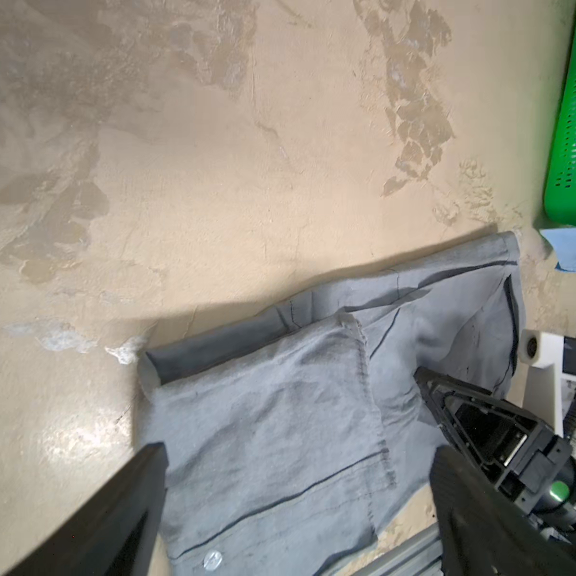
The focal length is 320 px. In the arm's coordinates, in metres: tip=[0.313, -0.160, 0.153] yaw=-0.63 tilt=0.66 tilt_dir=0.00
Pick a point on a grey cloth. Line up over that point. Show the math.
Grey cloth: at (282, 406)
Where the gripper would land: (182, 344)
Error right in the image ≈ 0.065 m
Error up in the image ≈ -0.050 m
Image right, in the arm's axes = (cos(yaw), sin(yaw)) = (cos(-0.63), sin(-0.63)) = (0.808, -0.589)
Image up, in the arm's axes = (-sin(yaw), cos(yaw)) = (0.589, 0.808)
Move = error right × image right + error up × image up = 0.065 × (0.808, -0.589) + (-0.050) × (0.589, 0.808) = (0.023, -0.079) m
New position = tip + move = (0.313, -0.160) + (0.023, -0.079) = (0.336, -0.239) m
Distance to move = √(0.023² + (-0.079)²) = 0.082 m
Lined up already (within 0.02 m)? 0.082 ≥ 0.02, so no
